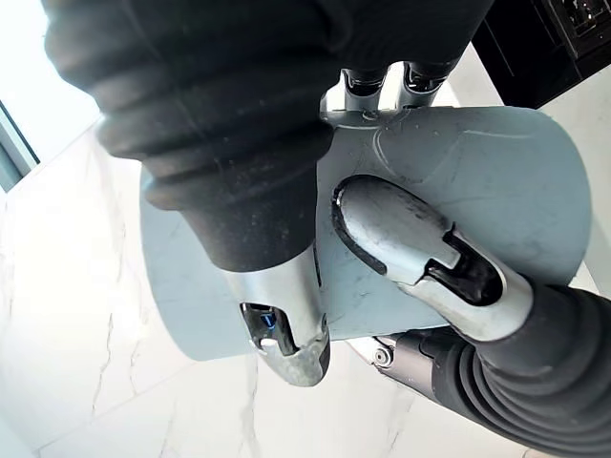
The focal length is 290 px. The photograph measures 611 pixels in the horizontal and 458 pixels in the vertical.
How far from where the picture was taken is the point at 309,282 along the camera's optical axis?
71 mm

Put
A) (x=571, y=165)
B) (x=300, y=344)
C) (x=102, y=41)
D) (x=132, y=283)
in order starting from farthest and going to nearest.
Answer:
(x=132, y=283)
(x=571, y=165)
(x=300, y=344)
(x=102, y=41)

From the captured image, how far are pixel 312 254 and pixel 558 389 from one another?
9.6 cm

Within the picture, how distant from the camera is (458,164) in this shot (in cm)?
8.9

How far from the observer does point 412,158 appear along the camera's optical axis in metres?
0.09

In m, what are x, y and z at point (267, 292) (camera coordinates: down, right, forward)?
(0.013, -0.008, 0.069)

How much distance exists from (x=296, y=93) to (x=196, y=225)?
3.3 cm

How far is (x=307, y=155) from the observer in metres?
0.06

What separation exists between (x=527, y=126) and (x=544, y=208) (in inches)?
1.07

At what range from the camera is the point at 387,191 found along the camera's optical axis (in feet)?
0.25

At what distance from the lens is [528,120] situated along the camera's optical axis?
0.09 metres

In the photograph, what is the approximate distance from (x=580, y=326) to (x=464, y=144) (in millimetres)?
70

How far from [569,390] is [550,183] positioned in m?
0.07

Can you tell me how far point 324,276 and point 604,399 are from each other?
0.327ft

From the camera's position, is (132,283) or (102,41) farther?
(132,283)

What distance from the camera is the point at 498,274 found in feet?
0.28

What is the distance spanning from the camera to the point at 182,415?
2.012ft

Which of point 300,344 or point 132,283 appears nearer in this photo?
point 300,344

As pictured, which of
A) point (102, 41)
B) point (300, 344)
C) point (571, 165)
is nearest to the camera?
point (102, 41)

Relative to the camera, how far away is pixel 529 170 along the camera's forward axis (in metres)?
0.09

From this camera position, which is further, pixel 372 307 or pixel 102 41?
pixel 372 307

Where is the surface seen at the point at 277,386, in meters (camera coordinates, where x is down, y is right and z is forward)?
(0.297, -0.045, 0.582)

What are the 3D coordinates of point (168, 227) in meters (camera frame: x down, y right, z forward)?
(-0.004, -0.040, 0.088)
